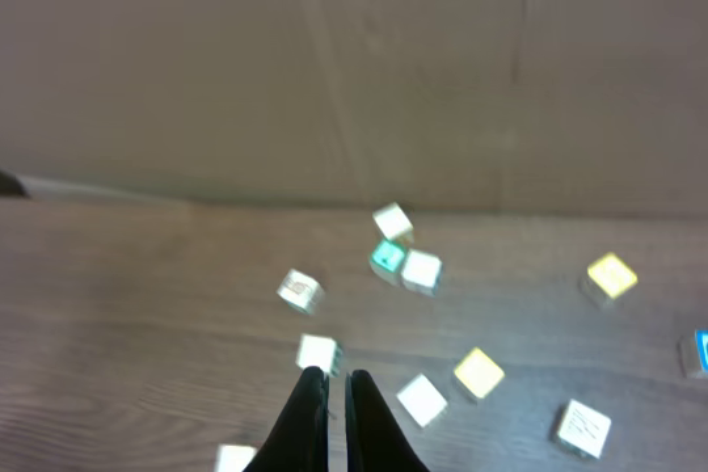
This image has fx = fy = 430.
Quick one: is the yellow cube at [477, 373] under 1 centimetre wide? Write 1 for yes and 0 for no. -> 0
